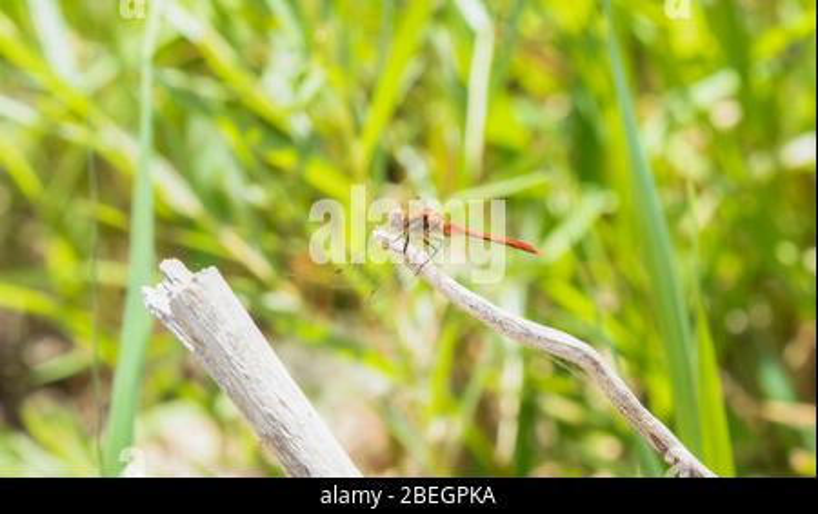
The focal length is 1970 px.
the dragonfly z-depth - 57cm
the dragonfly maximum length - 4cm
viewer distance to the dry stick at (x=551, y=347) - 46cm
